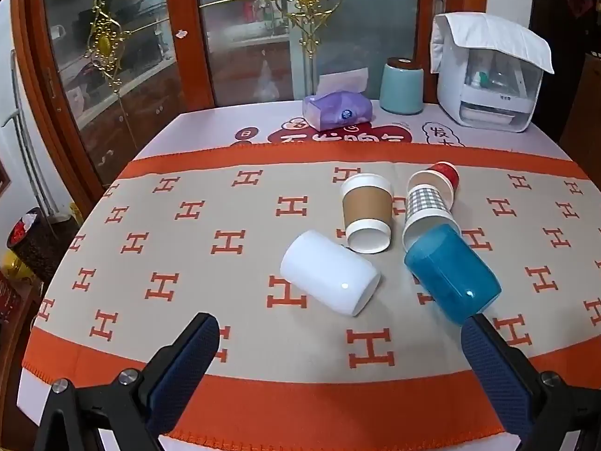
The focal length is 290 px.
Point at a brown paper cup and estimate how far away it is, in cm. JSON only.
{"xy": [365, 193], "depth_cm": 35.4}
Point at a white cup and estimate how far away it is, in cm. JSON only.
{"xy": [321, 267], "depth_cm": 28.7}
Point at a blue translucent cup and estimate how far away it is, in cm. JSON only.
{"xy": [456, 277], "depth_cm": 27.9}
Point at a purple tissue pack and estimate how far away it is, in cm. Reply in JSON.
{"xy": [337, 109], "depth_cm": 58.1}
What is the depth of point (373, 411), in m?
0.232
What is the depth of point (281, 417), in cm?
22.7
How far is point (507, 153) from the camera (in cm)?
56.0
